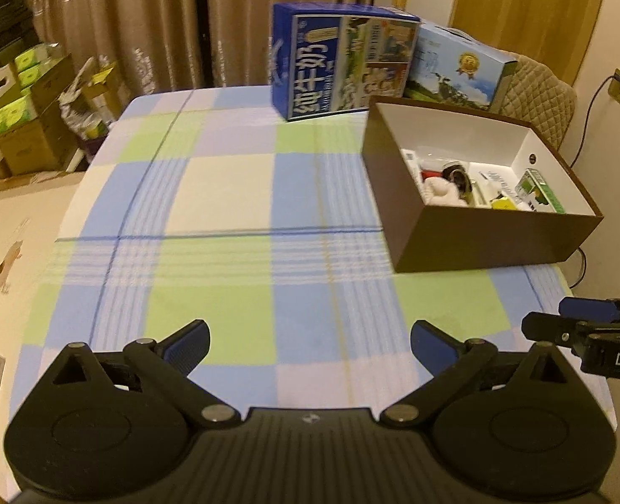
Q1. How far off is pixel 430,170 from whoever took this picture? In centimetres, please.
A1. 50.6 cm.

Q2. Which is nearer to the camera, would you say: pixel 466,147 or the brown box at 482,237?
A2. The brown box at 482,237.

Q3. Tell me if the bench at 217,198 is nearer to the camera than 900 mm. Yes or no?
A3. Yes.

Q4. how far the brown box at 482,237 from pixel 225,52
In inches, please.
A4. 57.6 in.

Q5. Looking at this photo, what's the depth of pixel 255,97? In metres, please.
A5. 0.626 m.

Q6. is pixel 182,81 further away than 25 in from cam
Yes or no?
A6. Yes.

